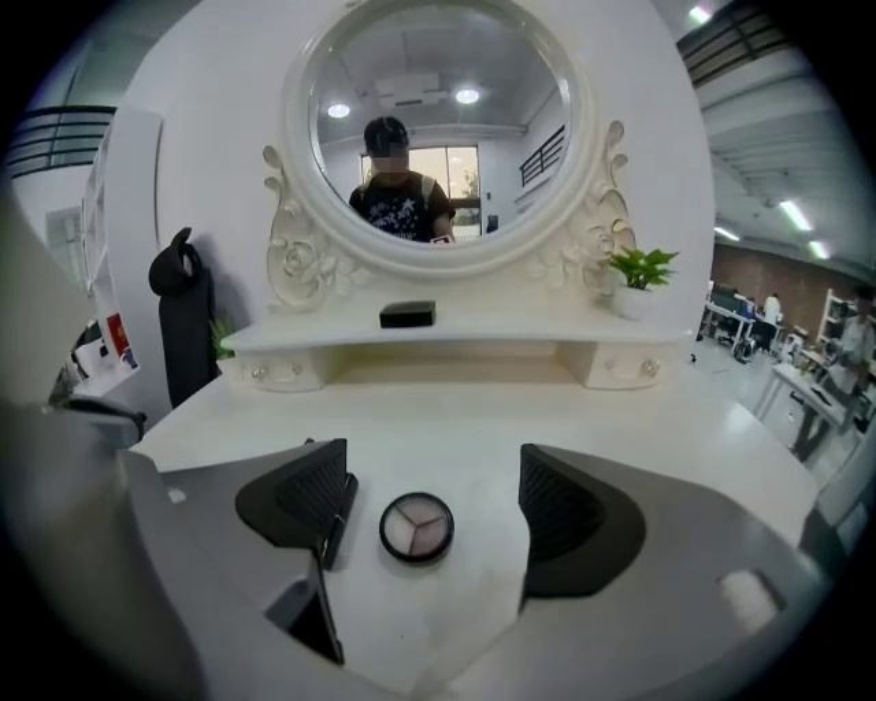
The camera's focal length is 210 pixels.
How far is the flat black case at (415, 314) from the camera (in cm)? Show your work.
Real span ≈ 6.6 cm
Opposite edges: (379, 314), (435, 314)
Span in pixels = 435 − 379 = 56 px
Distance = focal length × real span / span in pixels = 210 × 6.6 / 56 = 24.8 cm
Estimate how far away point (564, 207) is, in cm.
24.0
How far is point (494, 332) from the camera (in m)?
0.223
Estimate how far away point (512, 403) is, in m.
0.241
